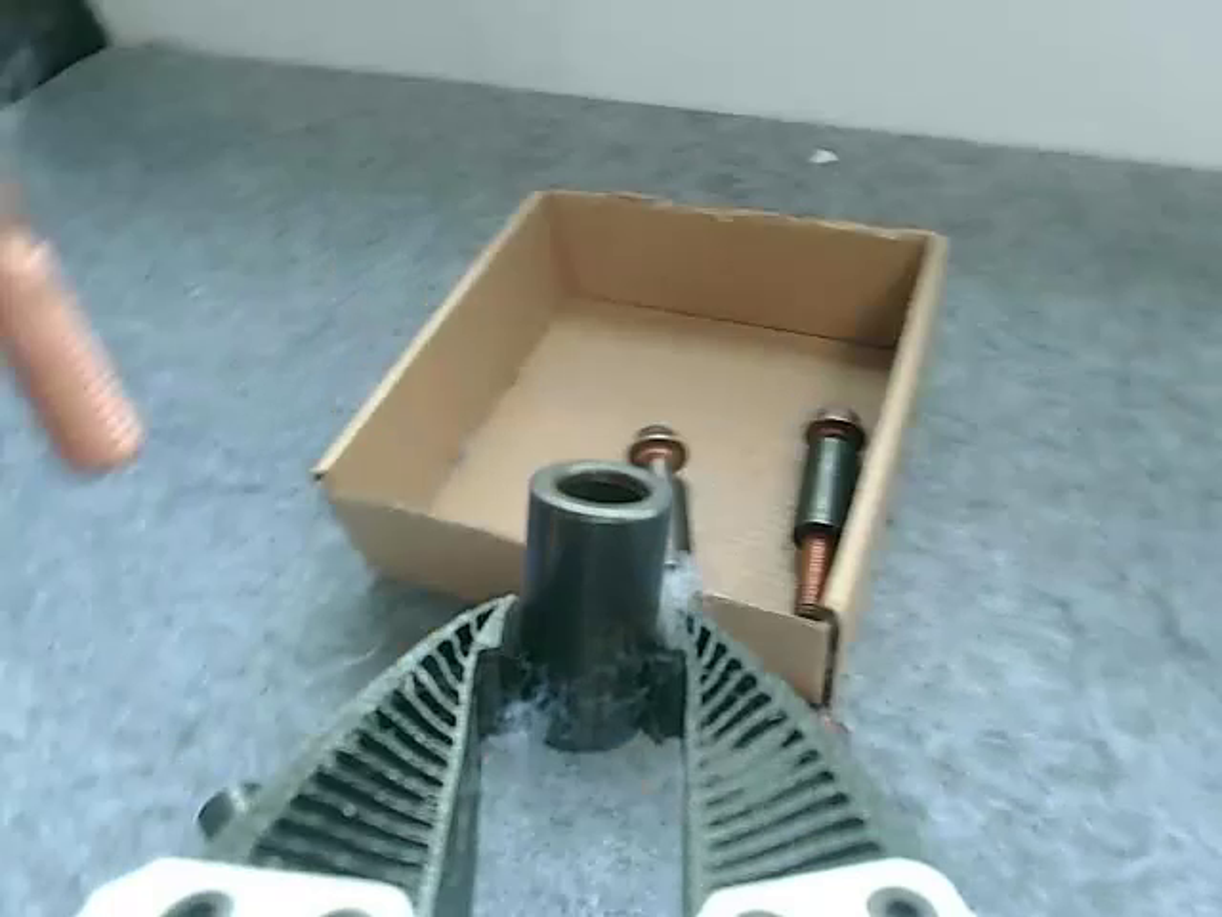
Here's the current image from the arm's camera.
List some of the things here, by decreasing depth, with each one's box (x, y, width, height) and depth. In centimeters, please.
- cardboard box: [317, 191, 630, 508]; 34.9 cm
- copper bolt: [628, 424, 65, 141]; 27.8 cm
- copper bolt: [792, 409, 73, 208]; 27.1 cm
- copper threaded rod: [0, 220, 141, 252]; 9.8 cm

